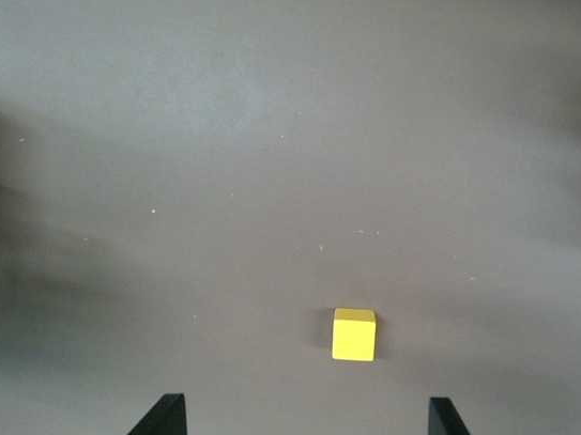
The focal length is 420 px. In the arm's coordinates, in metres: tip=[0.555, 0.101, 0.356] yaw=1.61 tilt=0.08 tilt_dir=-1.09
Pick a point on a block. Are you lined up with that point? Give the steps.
Block: pixel (353, 335)
Where the gripper would land: (348, 261)
Offset right in the image: about 0.007 m
Offset up in the image: about -0.082 m
Image right, in the arm's axes = (cos(yaw), sin(yaw)) = (cos(1.61), sin(1.61)) = (-0.039, 0.999)
Image up, in the arm's axes = (-sin(yaw), cos(yaw)) = (-0.999, -0.039)
Move = offset right * image right + offset up * image up = 0.007 * (-0.039, 0.999) + (-0.082) * (-0.999, -0.039) = (0.082, 0.010) m
Goal = tip + move = (0.555, 0.101) + (0.082, 0.010) = (0.637, 0.111) m
Length of the move = sqrt(0.082^2 + 0.010^2) = 0.083 m
Lined up (within 0.02 m)? 0.083 >= 0.02, so no
